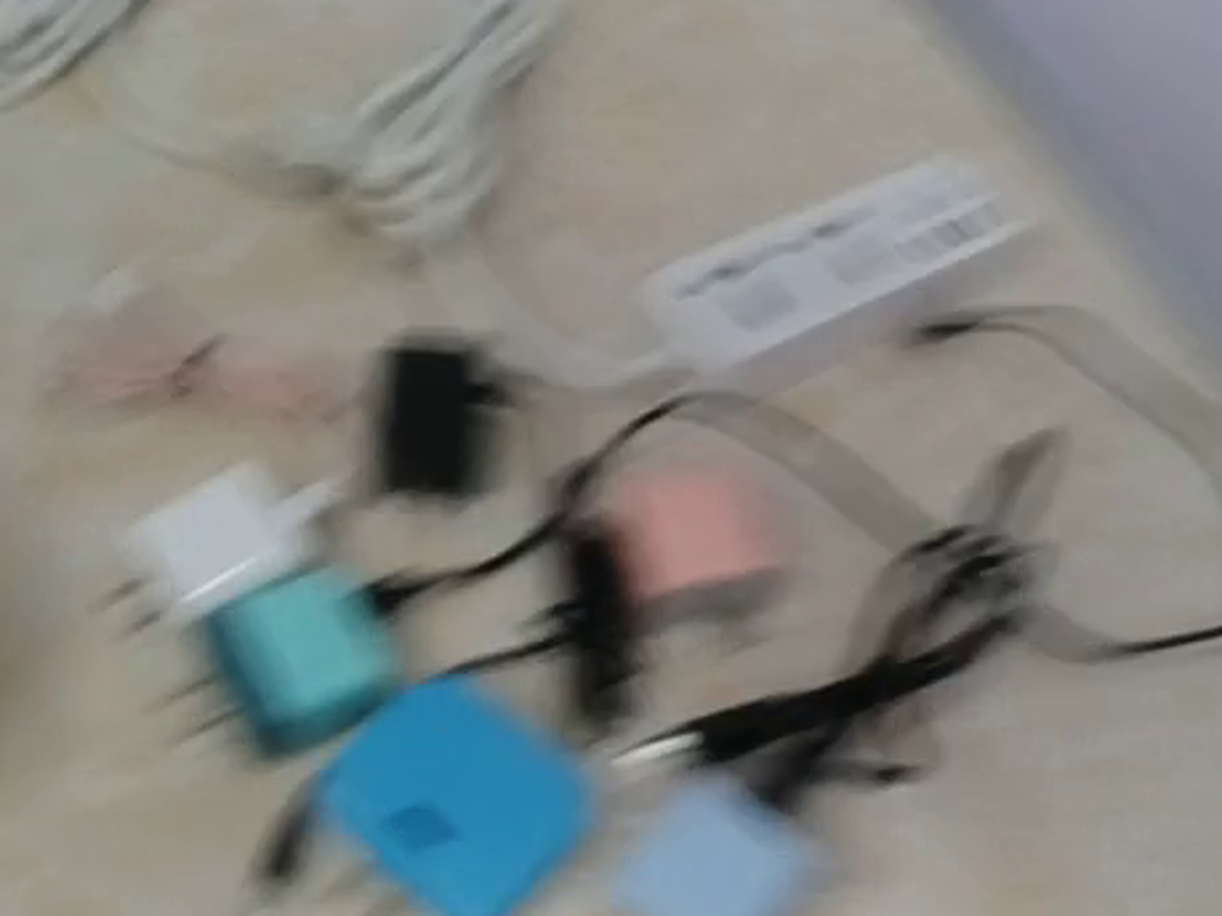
true width of the white power strip seen at (784, 299):
5.5 cm
